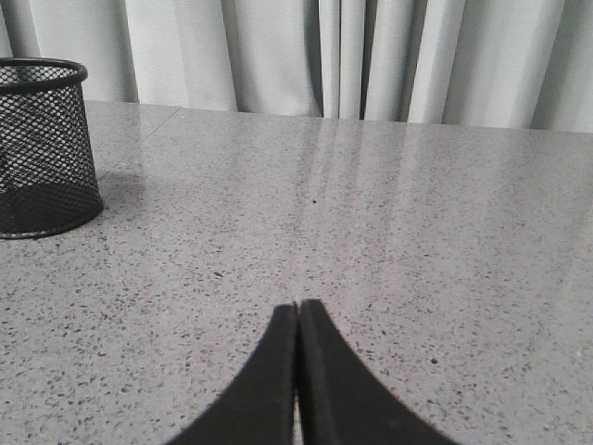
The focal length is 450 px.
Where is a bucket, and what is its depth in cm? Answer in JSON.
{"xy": [41, 148], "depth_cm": 27.3}
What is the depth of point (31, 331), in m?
0.219
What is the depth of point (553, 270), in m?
0.292
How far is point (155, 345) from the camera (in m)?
0.215
